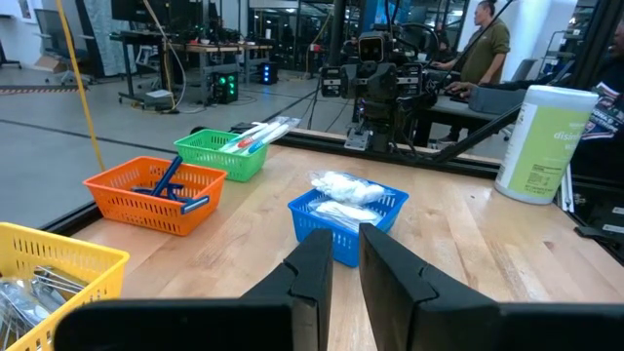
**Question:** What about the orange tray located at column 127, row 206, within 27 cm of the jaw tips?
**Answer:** no

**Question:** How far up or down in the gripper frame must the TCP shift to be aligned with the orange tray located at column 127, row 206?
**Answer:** 11.3 cm down

